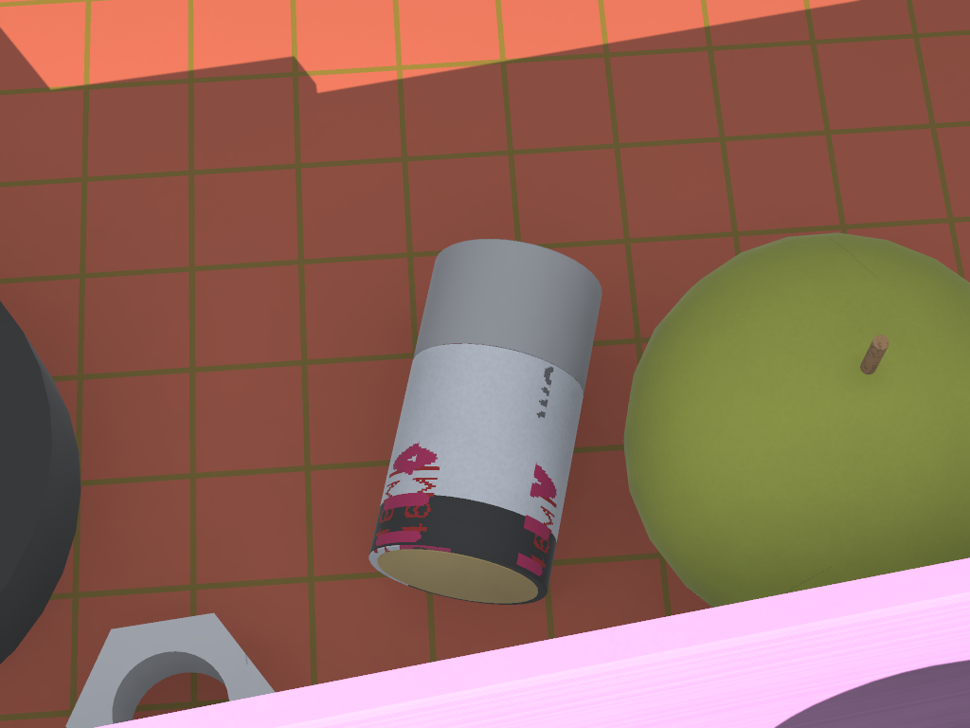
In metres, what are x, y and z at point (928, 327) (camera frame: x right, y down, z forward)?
(0.072, -0.006, 0.282)

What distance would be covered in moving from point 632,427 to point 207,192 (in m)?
0.12

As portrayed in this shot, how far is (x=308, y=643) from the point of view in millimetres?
330

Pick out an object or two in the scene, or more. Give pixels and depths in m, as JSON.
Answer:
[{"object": "battery", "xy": [489, 424], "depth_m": 0.311}]

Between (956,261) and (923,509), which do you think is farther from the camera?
(956,261)

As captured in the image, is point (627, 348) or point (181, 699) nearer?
point (181, 699)

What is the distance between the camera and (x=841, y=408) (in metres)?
0.28

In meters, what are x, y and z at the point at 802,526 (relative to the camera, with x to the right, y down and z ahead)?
(0.050, 0.026, 0.277)

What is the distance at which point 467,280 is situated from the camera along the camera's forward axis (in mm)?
324

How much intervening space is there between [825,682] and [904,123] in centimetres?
16.2

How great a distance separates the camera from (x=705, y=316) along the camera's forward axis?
293 mm

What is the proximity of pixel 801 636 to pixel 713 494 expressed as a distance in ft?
0.23

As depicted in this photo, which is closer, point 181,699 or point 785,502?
point 785,502

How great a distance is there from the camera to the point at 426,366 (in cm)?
32.2

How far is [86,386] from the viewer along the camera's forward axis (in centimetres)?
35.0

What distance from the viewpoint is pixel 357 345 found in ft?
1.16

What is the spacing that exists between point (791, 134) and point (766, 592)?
4.80 inches

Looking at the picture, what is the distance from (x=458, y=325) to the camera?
0.32 m
